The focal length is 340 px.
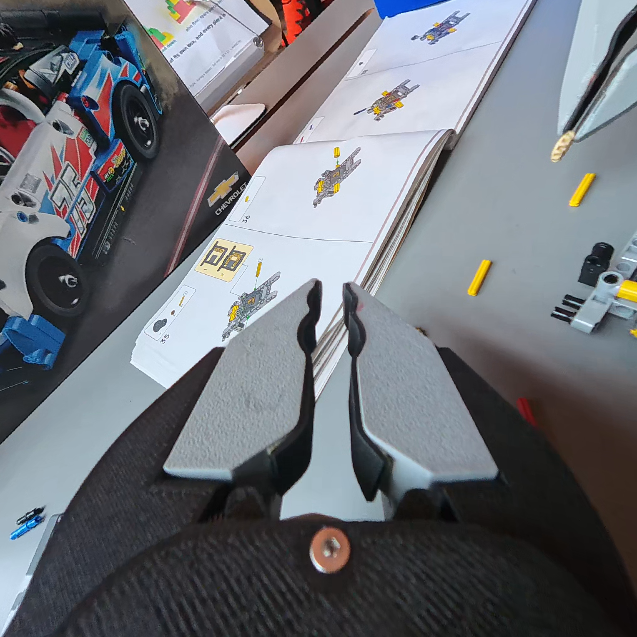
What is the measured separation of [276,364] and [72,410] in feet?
0.971

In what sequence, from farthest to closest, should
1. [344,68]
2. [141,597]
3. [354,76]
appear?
[344,68], [354,76], [141,597]

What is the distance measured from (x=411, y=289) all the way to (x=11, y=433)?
38.2 centimetres

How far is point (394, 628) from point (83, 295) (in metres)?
0.357

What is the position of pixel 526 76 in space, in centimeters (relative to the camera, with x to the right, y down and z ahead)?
(16.8, -19.4, 25.8)

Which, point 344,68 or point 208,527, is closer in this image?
point 208,527

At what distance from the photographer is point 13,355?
11.95 inches

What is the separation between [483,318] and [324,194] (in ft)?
0.578

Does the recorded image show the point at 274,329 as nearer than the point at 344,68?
Yes

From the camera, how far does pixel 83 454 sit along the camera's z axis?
0.263 meters

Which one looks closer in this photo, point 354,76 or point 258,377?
point 258,377

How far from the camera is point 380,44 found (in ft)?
1.363

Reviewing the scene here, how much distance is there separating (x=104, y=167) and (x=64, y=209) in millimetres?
47

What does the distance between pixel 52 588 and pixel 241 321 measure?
21.0 cm

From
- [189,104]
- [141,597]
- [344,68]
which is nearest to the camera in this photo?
[141,597]

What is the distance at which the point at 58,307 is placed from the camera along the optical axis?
30.9 cm

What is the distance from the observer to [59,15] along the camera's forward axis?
23.8 centimetres

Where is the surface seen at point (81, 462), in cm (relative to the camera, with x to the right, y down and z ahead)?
(-17.3, 10.6, 25.9)

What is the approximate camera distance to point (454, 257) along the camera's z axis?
0.200m

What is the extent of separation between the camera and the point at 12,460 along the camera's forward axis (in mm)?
302

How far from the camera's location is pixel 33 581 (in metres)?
0.053

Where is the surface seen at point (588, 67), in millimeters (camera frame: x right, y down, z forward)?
(109, -100, 127)

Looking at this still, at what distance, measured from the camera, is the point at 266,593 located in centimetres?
4.6
